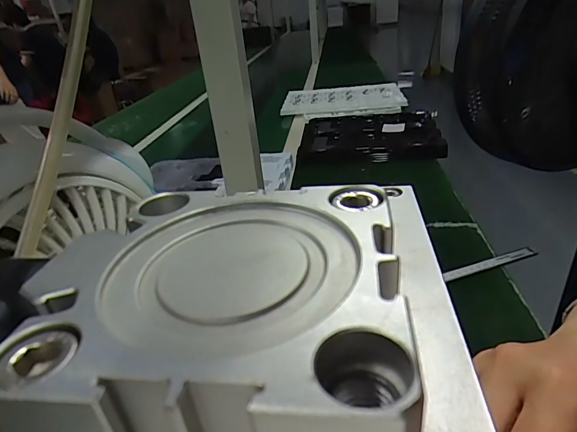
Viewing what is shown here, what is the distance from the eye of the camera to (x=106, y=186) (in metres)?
0.31

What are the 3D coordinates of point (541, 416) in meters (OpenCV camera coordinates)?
(0.101, 0.081, 0.160)

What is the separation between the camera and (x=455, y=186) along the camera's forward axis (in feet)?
2.36

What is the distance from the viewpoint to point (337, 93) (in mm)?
1377

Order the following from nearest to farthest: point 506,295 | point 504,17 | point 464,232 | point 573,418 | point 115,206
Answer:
point 573,418 → point 115,206 → point 506,295 → point 504,17 → point 464,232

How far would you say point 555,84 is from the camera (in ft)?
1.79

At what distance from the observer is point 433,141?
0.87 meters

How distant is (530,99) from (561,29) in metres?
0.09

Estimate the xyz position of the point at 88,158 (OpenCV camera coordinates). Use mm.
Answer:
(-154, -45, 309)

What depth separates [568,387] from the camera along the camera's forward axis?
166 mm

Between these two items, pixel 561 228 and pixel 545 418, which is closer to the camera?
pixel 545 418

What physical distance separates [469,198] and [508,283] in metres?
0.23

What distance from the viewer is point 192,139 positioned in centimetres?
138.3

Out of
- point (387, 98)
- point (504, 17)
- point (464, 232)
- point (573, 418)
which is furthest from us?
point (387, 98)

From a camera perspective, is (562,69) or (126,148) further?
(562,69)

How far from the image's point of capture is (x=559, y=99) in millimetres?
550

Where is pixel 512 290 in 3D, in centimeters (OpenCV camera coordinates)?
(26.0, 8.7, 46.4)

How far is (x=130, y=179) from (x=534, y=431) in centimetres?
31.6

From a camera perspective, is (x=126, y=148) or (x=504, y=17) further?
(x=504, y=17)

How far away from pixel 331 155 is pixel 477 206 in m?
0.33

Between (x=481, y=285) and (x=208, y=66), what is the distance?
0.40m

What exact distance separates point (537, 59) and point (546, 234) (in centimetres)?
28.1

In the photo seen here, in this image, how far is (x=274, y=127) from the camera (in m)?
1.22
